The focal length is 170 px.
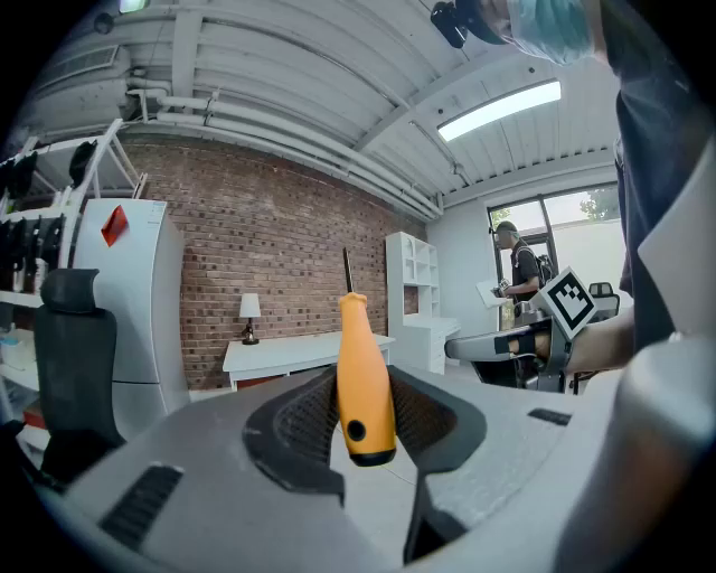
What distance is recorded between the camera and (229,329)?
1157 mm

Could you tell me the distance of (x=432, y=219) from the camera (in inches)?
119.77

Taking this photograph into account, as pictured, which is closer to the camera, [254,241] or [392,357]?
[254,241]

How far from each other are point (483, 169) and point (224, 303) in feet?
12.158

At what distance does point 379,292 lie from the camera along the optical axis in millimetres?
2241

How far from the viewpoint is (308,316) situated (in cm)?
160.3

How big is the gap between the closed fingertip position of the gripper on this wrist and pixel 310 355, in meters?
1.039

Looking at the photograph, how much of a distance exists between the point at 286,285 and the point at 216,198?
1019 millimetres

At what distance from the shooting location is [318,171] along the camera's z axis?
1771 mm

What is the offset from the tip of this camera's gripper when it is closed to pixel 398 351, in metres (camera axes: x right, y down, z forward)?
(0.505, 0.798, 1.910)

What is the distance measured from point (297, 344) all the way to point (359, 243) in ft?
4.555

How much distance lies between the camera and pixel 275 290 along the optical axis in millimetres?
1428

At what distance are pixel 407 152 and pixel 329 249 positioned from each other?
5.557ft

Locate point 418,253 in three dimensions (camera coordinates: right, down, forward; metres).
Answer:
(0.890, -0.458, 2.376)

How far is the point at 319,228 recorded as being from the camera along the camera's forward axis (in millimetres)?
1743

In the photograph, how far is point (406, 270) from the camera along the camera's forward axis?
83.61 inches

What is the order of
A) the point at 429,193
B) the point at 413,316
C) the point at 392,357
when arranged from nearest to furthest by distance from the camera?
the point at 392,357, the point at 413,316, the point at 429,193

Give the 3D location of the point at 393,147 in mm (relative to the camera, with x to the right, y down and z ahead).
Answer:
(450, -1771, 1799)

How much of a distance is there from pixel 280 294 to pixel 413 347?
1.554 meters

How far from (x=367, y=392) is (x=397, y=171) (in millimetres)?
2885

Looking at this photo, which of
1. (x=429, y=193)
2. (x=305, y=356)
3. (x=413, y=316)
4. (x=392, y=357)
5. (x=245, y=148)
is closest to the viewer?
(x=305, y=356)

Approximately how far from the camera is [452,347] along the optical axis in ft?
0.624

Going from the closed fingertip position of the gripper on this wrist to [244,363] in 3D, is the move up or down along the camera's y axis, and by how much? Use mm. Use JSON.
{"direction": "down", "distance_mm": 384}

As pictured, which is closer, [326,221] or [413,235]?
[326,221]

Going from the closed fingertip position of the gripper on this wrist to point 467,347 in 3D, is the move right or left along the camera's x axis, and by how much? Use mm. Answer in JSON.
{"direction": "right", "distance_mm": 124}

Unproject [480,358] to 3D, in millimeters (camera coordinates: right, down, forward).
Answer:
(144, 87, 164)

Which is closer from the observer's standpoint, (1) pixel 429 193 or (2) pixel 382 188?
(2) pixel 382 188
